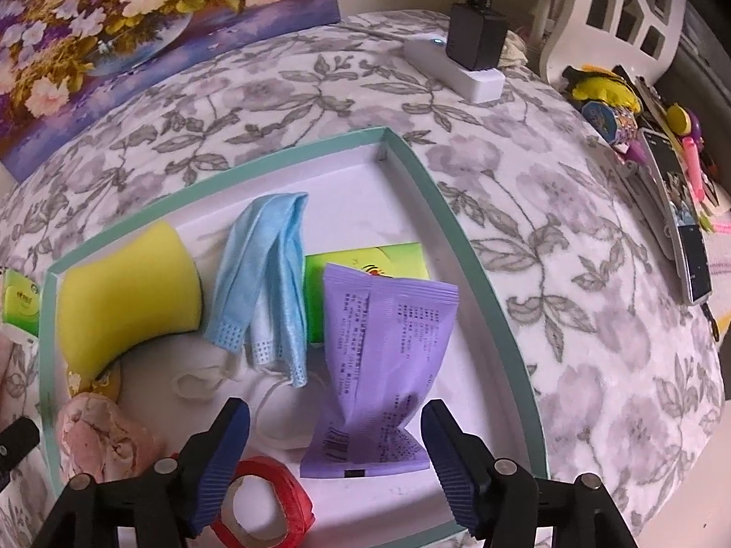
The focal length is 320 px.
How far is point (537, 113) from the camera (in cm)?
22.1
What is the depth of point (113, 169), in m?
0.247
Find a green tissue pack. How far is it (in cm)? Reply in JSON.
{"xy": [393, 259], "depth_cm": 15.6}
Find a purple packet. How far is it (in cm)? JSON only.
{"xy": [388, 329], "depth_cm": 13.3}
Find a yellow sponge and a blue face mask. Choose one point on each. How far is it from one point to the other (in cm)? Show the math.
Yellow sponge: pixel (138, 294), depth ≈ 15.1 cm
Blue face mask: pixel (259, 284), depth ≈ 13.1 cm
Difference across the image ≈ 7.6 cm
Depth difference = 15.1 − 13.1 = 2.0 cm
Straight-line distance = √(difference across the image² + depth difference²) = √(7.6² + 2.0²) = 7.9 cm
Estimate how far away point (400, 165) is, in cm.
19.0
